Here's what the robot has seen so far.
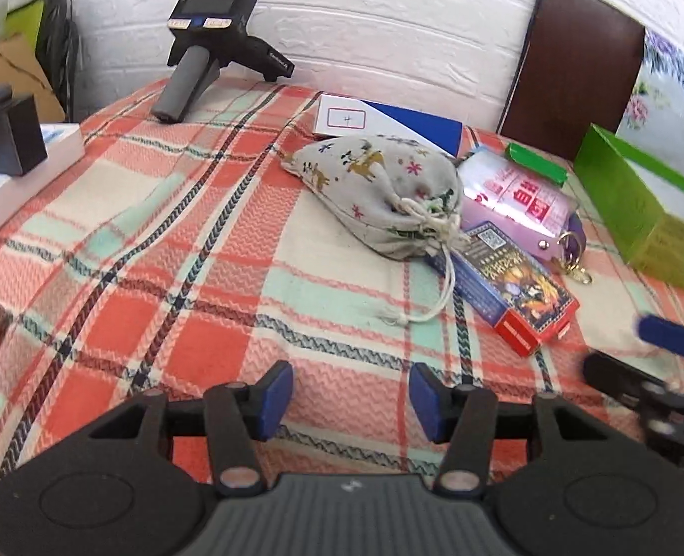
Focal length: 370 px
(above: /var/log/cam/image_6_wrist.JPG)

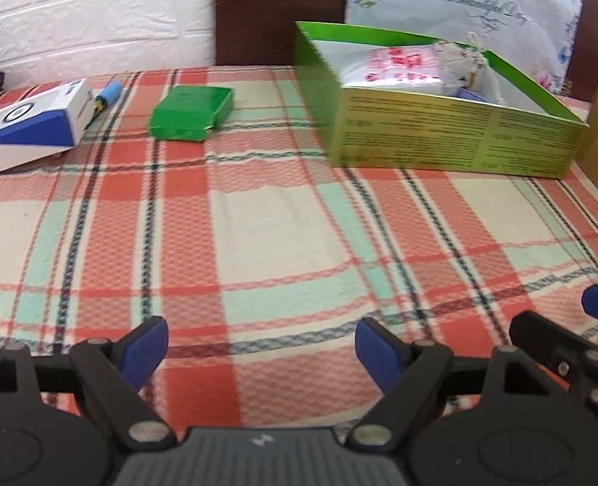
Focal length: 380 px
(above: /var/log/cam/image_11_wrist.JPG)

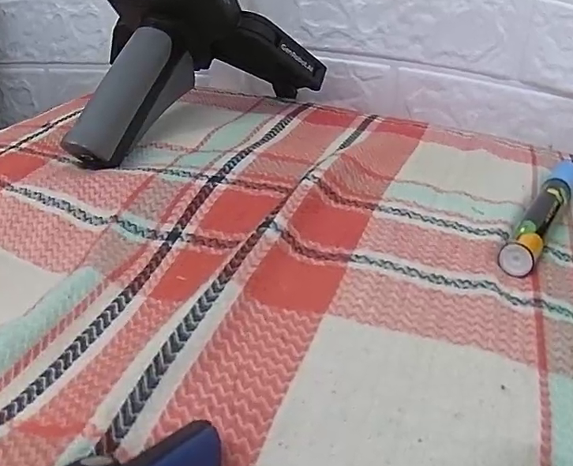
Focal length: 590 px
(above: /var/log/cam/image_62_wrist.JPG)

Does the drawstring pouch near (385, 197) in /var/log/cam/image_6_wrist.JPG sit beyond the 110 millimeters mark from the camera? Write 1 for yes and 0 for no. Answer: 1
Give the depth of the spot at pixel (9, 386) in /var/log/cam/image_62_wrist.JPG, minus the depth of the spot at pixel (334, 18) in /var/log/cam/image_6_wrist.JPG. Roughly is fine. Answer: -230 millimeters.
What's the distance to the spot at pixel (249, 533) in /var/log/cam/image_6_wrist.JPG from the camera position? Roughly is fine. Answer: Approximately 46 millimeters.
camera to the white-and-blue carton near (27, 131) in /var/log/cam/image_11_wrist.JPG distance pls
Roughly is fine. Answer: Approximately 223 millimeters.
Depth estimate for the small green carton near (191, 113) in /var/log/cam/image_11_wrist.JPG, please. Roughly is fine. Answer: Approximately 295 millimeters.
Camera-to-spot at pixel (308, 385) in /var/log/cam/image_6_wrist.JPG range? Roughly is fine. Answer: Approximately 157 millimeters.
